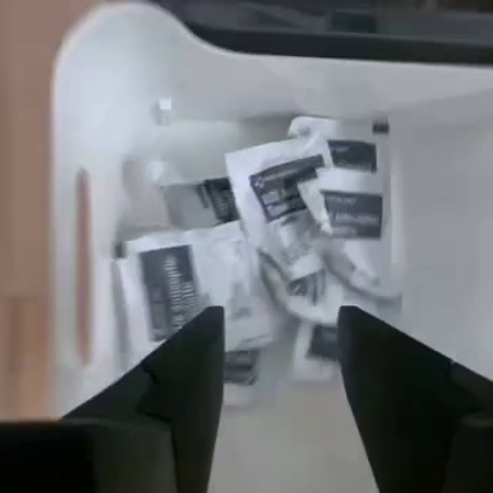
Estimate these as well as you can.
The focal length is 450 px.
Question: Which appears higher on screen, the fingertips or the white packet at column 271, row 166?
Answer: The white packet at column 271, row 166

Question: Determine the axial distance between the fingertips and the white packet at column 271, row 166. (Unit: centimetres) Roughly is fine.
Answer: 8

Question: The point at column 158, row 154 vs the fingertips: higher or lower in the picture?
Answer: Higher

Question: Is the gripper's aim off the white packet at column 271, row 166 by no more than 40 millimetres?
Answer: Yes

